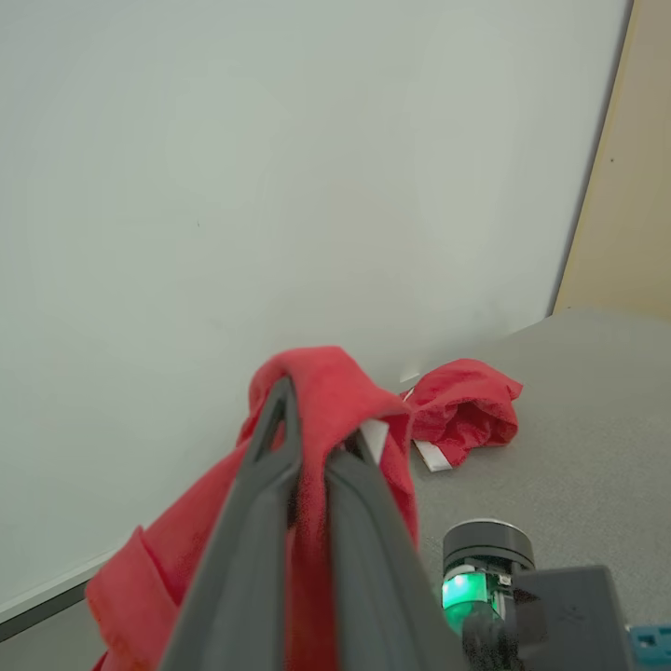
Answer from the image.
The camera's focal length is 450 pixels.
Q: What's the actual width across the red garment located at (458,399) in cm? Answer in JSON.
A: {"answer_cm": 14}
Q: What's the depth of the red garment located at (458,399) in this frame in cm? Answer in JSON.
A: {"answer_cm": 55}
